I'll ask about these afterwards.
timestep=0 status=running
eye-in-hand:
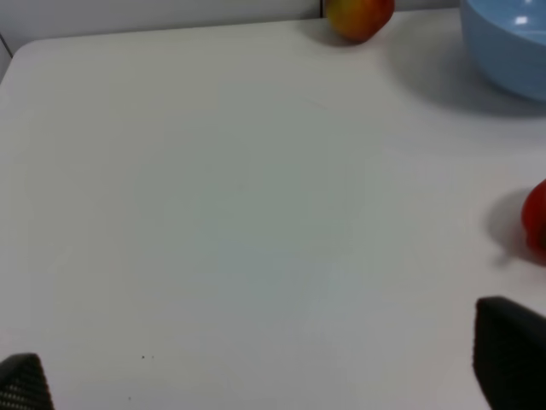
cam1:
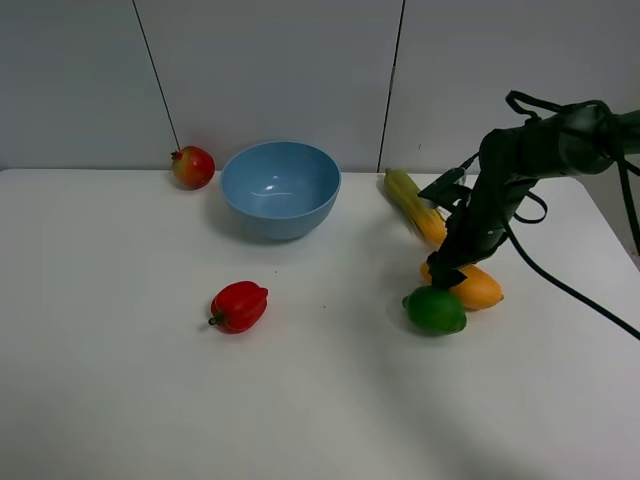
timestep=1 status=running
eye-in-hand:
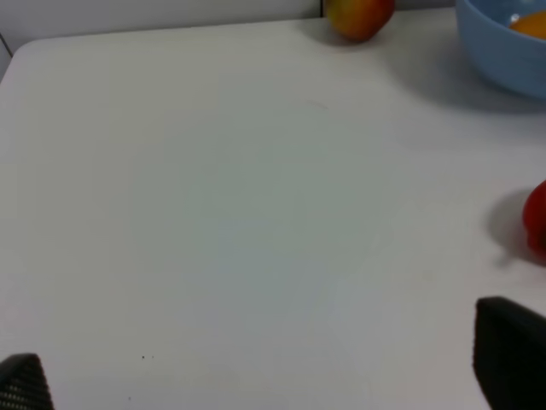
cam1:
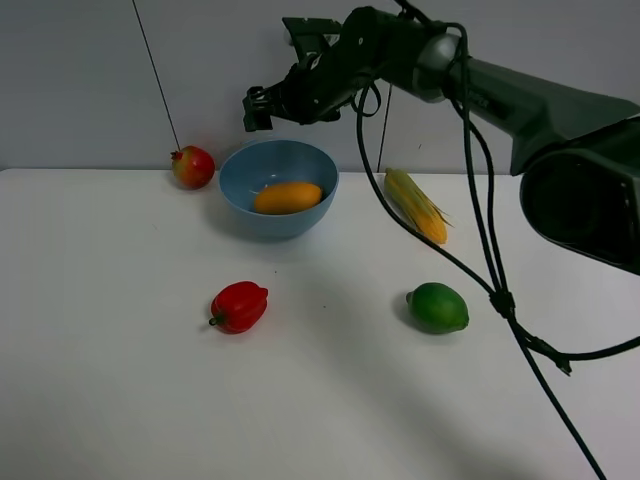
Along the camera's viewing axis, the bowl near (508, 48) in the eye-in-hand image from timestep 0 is four hundred fifty-three millimetres out.
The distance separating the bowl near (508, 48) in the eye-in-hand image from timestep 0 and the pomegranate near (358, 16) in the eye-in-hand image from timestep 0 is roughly one hundred sixty-two millimetres.
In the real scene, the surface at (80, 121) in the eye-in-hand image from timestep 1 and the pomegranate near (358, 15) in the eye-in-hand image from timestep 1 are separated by three hundred seven millimetres, point to point.
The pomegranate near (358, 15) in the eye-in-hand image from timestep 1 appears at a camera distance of five hundred fifty millimetres.
